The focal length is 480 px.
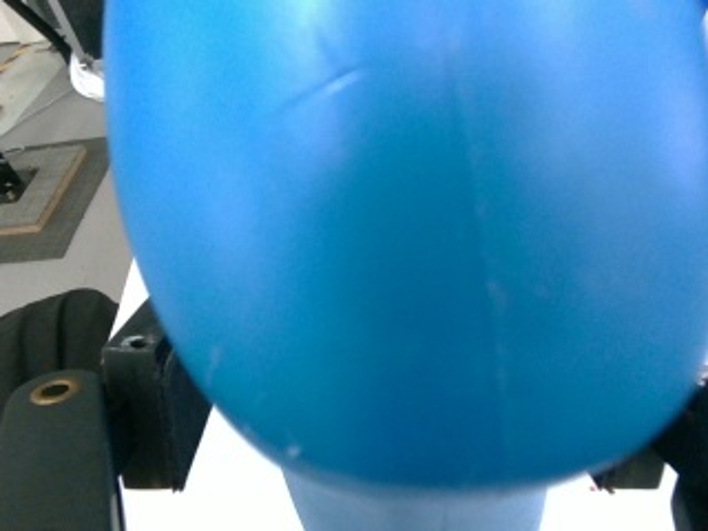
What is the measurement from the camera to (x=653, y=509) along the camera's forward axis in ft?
0.489

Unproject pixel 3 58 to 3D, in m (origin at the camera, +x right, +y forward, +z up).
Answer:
(-1.674, 2.183, 0.988)

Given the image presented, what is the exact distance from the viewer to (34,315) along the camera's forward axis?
0.338 meters

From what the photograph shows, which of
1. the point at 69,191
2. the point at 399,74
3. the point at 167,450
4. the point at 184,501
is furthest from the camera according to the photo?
the point at 69,191

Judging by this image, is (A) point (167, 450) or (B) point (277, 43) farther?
(A) point (167, 450)

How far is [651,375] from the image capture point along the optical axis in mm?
57

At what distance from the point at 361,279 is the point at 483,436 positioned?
0.072ft

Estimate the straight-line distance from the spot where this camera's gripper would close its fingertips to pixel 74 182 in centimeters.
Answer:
160.4

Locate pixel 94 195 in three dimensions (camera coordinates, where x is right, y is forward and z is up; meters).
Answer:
(-0.773, 1.382, 0.207)

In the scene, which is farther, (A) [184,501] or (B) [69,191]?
(B) [69,191]

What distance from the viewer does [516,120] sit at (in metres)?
0.045

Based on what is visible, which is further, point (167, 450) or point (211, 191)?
point (167, 450)

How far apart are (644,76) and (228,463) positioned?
6.76 inches

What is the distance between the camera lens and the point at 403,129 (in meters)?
0.044

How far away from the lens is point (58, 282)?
1.155m

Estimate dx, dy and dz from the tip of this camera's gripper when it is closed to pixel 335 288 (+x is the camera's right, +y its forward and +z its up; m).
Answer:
(-0.004, -0.065, 0.004)

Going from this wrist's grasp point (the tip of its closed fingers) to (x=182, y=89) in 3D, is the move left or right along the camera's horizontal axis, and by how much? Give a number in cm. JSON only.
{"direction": "left", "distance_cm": 2.0}

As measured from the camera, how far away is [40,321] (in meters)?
0.334

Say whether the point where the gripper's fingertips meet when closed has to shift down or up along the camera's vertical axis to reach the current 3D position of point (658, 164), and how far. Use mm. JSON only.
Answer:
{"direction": "up", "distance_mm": 17}

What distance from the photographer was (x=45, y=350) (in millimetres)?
320

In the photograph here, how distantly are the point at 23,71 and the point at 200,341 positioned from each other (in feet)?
8.543

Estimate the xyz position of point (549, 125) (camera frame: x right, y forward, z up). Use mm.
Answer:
(18, 46, 13)

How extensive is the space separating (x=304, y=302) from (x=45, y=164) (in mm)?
1758

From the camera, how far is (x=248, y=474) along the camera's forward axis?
0.171 metres

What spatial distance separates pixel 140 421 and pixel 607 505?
14.5 cm

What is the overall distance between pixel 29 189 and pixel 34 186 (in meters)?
0.014

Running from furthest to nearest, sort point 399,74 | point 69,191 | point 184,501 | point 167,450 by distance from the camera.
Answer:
1. point 69,191
2. point 184,501
3. point 167,450
4. point 399,74
